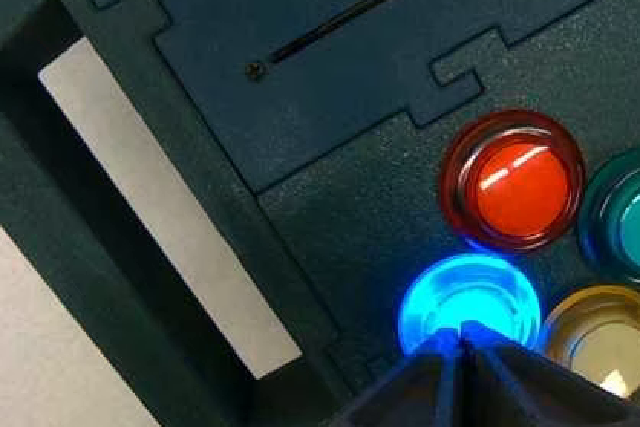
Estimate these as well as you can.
Input: If the goal is to get the yellow button near (602,338) nearer the photo's vertical midline, should I tap its right or left side?
Output: right
Input: To grab the red button near (513,182), should the gripper move toward the right or left side of the image?
Output: right
Input: With the camera turning leftward, would whatever is at the centre of the current view leave the shot later or earlier than the red button near (513,182)?
Output: later
Input: To slide the yellow button near (602,338) until it touches the blue button near (469,300), which way, right or left, must the yellow button near (602,338) be pushed as seen in the image?
Output: left
Input: If one arm comes in from the left edge of the photo and another from the right, which arm is nearer to the blue button near (469,300), right or left?
Output: right
